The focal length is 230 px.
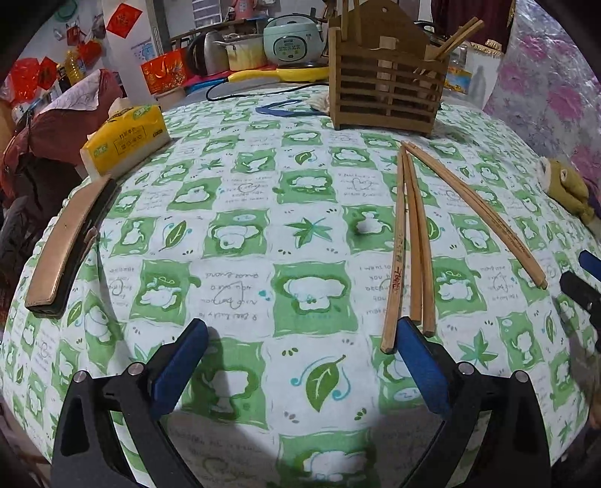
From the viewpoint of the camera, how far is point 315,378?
96 mm

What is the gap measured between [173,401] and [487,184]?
321 mm

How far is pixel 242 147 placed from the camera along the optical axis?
22.7cm

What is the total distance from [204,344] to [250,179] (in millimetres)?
139

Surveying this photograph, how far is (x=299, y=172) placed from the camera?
0.632 feet

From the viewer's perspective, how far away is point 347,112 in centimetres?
24.1

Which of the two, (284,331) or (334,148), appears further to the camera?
(334,148)

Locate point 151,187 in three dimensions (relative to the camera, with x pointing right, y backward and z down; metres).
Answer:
(-0.154, -0.194, -0.069)

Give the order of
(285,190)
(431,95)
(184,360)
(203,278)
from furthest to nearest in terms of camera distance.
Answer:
(431,95), (285,190), (203,278), (184,360)

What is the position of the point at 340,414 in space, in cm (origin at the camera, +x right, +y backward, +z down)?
(1.7, -8.4, 7.1)

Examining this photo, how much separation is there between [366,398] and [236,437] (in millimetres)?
62

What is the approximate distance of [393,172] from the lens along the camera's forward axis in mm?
195

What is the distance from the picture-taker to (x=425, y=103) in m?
0.217

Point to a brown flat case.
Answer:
[67, 240]

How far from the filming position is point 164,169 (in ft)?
0.702

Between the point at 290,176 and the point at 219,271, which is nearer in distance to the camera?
the point at 219,271

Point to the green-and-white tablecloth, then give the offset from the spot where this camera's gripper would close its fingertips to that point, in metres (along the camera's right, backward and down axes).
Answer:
(240, 240), offset (-0.039, -0.016, -0.045)

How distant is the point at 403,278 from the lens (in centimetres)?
12.8

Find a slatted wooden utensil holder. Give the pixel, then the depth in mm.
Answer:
[387,94], 214 mm

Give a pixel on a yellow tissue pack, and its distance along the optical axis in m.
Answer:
(124, 138), 0.195 m

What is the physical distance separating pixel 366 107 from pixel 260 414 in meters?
0.308
